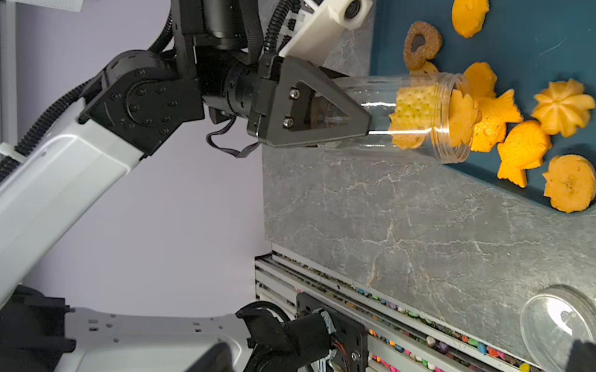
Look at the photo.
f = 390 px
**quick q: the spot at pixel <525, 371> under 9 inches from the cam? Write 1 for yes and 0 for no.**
0

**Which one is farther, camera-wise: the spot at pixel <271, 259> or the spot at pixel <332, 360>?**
spot at pixel <271, 259>

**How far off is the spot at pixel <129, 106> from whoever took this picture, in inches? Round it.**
13

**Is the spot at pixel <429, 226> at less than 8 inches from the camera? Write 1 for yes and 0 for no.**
0

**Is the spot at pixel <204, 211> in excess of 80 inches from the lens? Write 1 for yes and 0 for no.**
0

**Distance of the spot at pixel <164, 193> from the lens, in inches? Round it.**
33

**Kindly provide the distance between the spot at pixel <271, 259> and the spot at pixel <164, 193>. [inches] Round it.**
9

